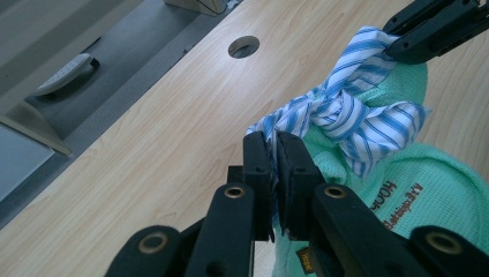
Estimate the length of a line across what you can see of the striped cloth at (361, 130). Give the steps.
Real size ≈ 4.6 cm
Opposite edges: (321, 84), (385, 156)
Size in pixels = √((385 - 321)² + (156 - 84)²) = 96 px
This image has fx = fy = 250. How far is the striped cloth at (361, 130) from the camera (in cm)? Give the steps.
Distance from the camera = focal length · real size / size in pixels = 250 · 4.6 / 96 = 12.0 cm
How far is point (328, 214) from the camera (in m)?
0.060
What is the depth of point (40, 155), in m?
1.125
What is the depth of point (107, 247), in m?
0.267
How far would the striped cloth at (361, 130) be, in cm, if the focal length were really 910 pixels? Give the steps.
Distance from the camera = focal length · real size / size in pixels = 910 · 4.6 / 96 = 43.6 cm
